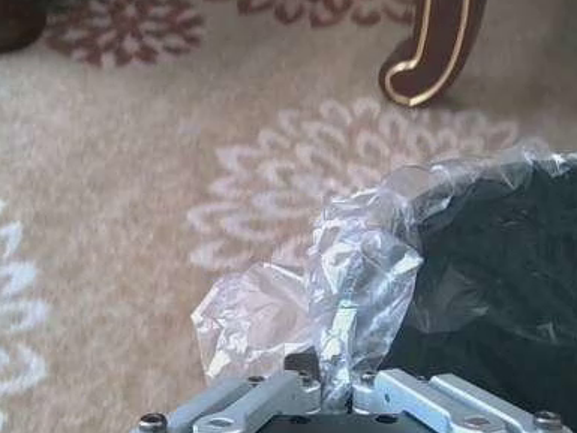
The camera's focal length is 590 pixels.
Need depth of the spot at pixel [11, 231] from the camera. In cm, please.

55.9 centimetres

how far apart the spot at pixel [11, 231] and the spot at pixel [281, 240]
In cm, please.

25.5 centimetres

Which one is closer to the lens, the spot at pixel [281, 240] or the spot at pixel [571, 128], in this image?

the spot at pixel [281, 240]

